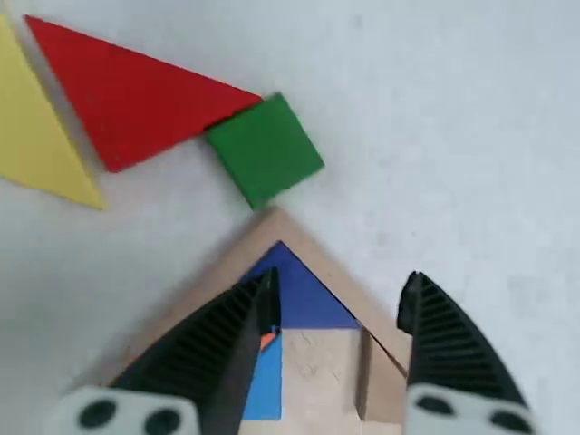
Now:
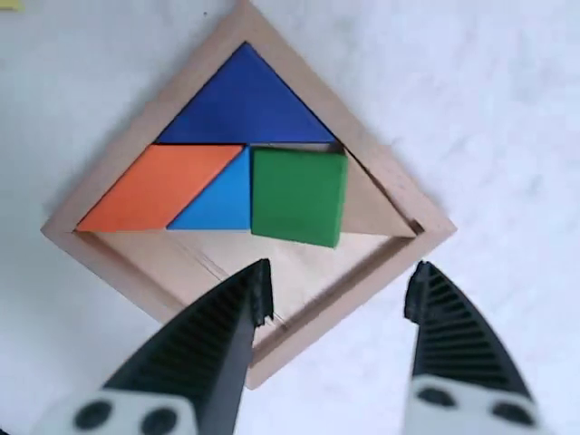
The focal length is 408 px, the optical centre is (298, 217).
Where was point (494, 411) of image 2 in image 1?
on the gripper
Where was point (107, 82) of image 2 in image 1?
[146, 273]
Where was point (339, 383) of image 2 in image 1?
out of view
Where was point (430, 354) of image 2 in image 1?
on the gripper
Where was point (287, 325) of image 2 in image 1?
out of view
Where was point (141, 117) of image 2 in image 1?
[177, 306]
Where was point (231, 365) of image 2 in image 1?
on the gripper
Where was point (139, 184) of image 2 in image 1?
hidden
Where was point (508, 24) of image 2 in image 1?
[497, 230]
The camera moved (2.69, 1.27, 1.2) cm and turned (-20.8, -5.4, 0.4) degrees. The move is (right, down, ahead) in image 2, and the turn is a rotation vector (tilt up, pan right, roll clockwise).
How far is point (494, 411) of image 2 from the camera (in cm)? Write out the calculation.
In image 1: it moves with the camera, so can't triangulate
Depth by eye: about 7.6 cm
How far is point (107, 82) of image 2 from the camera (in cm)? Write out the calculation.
In image 1: (146, 273)
Lens distortion: small
Corrected for the turn = (146, 273) rotated by (20.8, 5.4, -0.4) degrees = (187, 124)
Shift in x = 187 - 107 = 80 px
Pixels from centre = 187 - 298 = -111 px
Depth = (focal length * move right - pixels from centre * move ahead) / shift = (408 * 2.69 - (-111) * 1.2) / 80 = (1097.52 - (-133.2)) / 80 = 1230.72 / 80 = 15.4 cm
